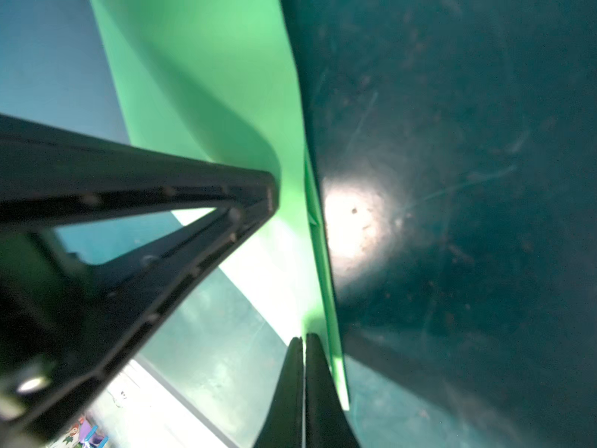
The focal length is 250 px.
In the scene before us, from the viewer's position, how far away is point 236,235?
0.251 ft

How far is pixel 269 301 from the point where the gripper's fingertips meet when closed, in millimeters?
22

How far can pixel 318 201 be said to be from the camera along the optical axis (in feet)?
0.264

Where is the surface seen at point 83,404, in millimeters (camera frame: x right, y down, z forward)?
(-49, 38, 59)

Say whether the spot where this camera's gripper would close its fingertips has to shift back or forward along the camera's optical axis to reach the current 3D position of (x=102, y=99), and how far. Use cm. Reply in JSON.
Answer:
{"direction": "forward", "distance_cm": 2.7}

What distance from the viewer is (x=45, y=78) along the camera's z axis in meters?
0.147

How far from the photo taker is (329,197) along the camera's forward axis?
0.256ft

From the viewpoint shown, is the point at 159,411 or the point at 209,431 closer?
the point at 209,431

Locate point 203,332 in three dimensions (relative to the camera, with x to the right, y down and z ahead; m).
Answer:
(-0.058, 0.062, 0.158)

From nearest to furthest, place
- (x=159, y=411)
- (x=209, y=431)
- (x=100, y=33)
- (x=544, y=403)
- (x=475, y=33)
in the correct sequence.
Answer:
1. (x=475, y=33)
2. (x=544, y=403)
3. (x=100, y=33)
4. (x=209, y=431)
5. (x=159, y=411)

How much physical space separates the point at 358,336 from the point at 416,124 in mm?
70

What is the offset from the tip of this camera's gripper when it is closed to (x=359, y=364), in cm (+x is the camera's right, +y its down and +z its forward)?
(2.5, 0.5, 0.2)

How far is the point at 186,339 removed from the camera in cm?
17.6

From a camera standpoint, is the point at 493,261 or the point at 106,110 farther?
the point at 106,110

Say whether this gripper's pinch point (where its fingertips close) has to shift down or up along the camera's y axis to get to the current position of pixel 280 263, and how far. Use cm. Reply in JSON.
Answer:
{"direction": "up", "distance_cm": 3.1}

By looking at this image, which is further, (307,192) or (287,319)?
(287,319)

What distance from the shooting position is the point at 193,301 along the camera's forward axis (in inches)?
5.94

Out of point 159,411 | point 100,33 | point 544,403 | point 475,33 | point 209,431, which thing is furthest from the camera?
point 159,411

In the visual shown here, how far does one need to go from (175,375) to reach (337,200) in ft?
0.706

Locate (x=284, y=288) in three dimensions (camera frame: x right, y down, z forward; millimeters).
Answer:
(-5, 24, 102)

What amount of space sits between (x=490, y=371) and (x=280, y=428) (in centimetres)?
6.0

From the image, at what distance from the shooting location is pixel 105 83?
0.383 ft

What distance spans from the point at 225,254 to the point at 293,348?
1.49 inches

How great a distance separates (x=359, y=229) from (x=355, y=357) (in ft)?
0.165

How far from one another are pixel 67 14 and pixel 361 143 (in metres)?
0.153

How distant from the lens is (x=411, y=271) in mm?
74

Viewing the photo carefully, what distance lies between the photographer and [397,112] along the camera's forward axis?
0.060 m
